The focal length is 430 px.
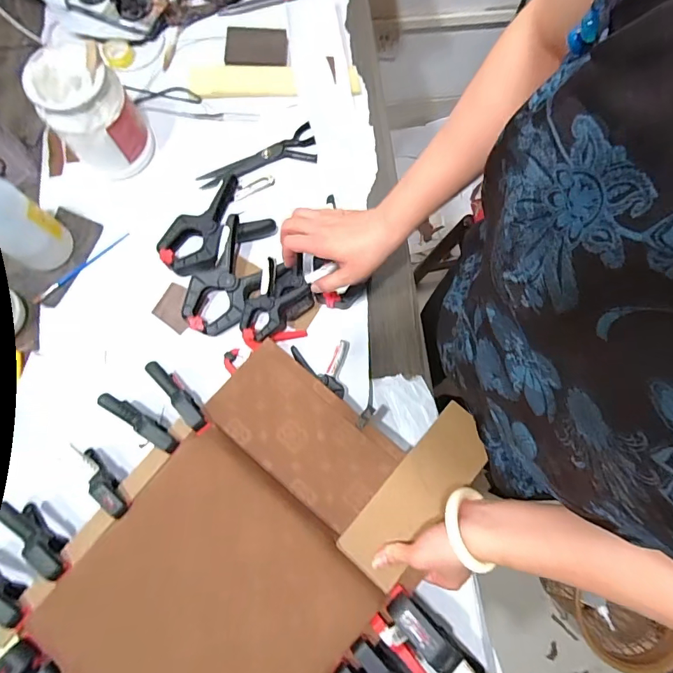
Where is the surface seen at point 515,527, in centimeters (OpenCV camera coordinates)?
(17.4, 18.5, 41.4)

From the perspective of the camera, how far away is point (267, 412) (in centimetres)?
54.9

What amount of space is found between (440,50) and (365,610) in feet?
5.25

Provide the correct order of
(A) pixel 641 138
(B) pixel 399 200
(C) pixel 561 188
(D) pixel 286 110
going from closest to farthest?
(A) pixel 641 138 < (C) pixel 561 188 < (B) pixel 399 200 < (D) pixel 286 110

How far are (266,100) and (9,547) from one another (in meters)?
0.76

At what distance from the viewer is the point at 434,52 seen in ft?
4.66

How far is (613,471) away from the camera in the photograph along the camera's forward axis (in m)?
0.22

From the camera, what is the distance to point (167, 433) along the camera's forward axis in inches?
20.63

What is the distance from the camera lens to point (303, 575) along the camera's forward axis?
0.49 meters

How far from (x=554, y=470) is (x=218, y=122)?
740mm

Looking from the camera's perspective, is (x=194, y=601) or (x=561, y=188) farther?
(x=194, y=601)

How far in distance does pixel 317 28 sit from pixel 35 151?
0.53m

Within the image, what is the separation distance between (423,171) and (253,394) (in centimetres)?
33.5

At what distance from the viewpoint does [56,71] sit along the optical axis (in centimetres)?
58.6

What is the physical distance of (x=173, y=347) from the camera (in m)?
0.63

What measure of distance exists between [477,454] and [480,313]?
0.22 meters

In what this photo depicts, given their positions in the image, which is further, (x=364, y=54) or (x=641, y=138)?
(x=364, y=54)

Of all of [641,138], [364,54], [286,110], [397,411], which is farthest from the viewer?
[364,54]

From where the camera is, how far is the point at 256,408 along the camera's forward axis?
0.55 metres

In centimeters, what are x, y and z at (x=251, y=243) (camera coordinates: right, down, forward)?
(-13.1, -14.4, 65.6)

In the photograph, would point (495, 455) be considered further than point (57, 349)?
No

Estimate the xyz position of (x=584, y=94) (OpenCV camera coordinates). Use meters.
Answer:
(0.099, -0.097, 0.170)

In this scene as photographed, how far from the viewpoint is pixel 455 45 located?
1406 millimetres
